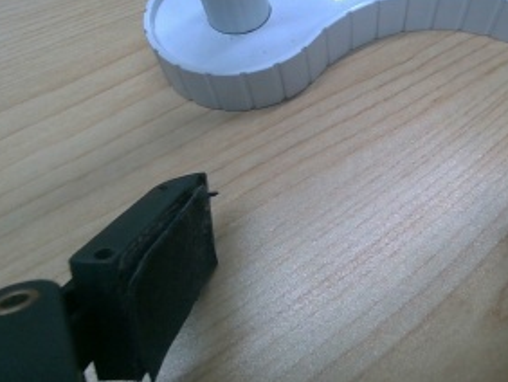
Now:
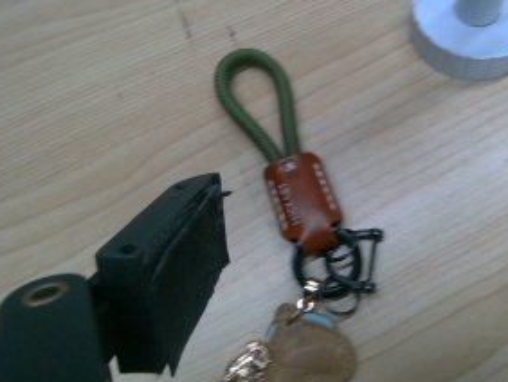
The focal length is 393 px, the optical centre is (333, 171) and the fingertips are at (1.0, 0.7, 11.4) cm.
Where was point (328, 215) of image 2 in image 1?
out of view
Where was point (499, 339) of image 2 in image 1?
out of view
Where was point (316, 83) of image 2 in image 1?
[4, 128]
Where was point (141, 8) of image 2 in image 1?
out of view
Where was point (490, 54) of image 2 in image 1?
[244, 68]
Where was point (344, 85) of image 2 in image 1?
[49, 128]
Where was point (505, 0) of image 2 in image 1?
out of view
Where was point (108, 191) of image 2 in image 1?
out of view
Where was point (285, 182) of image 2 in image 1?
out of view
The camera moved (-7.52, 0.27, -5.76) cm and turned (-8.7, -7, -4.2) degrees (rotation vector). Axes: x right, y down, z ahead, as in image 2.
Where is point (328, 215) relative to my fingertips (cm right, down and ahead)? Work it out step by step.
Match in image 1: out of view, so can't triangulate
Depth by eye ≈ 15.0 cm
Right of the camera = (x − centre x) × depth / focal length = (328 − 333) × 15.0 / 393 = -0.2 cm
Down from the camera = (y − centre y) × depth / focal length = (215 − 171) × 15.0 / 393 = 1.7 cm
From the fingertips = (right, down, depth) − fingertips = (-0.2, 1.7, 15.0) − (1.0, 0.7, 11.4) = (-1.2, 1.0, 3.6) cm
Would the fingertips close on that exact spot? no
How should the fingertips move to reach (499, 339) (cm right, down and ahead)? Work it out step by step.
Match in image 1: out of view, so can't triangulate
Depth by eye ≈ 14.0 cm
Right of the camera = (x − centre x) × depth / focal length = (499 − 333) × 14.0 / 393 = 5.9 cm
Down from the camera = (y − centre y) × depth / focal length = (339 − 171) × 14.0 / 393 = 6.0 cm
From the fingertips = (right, down, depth) − fingertips = (5.9, 6.0, 14.0) − (1.0, 0.7, 11.4) = (4.9, 5.3, 2.6) cm
Would the fingertips close on that exact spot? no
